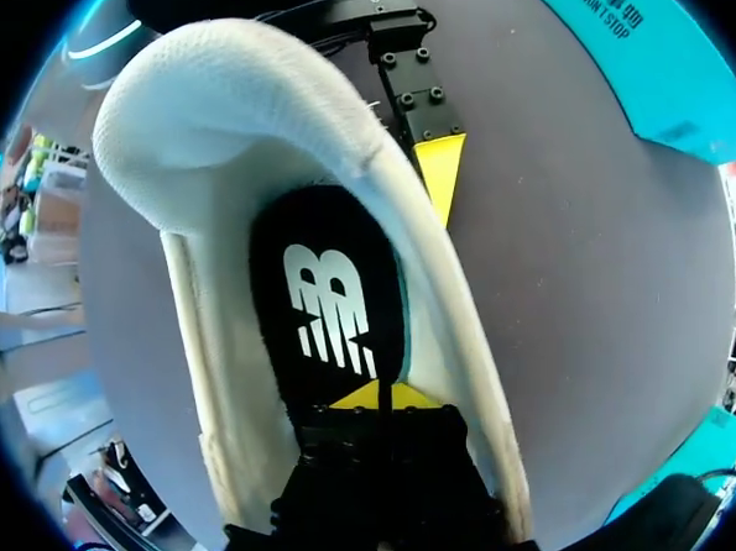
(1) So how far away from us is the point at 588,203 in this picture? Tell me briefly.
Solution: In camera coordinates, the point at 588,203 has a depth of 4.5 inches.
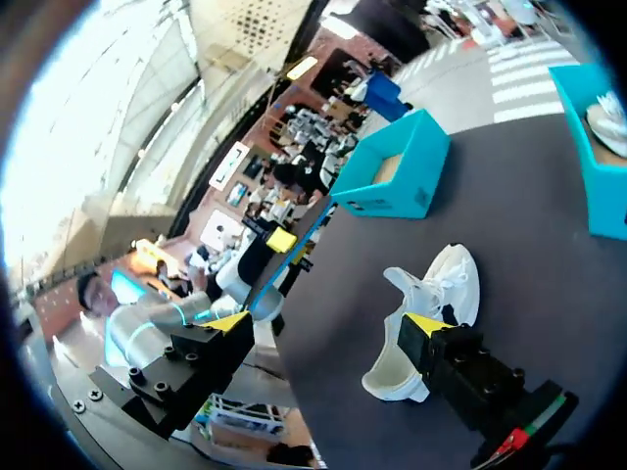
(2) So how far away from us is the point at 251,89 in this picture? Tell me briefly.
Solution: In camera coordinates, the point at 251,89 has a depth of 206.1 inches.
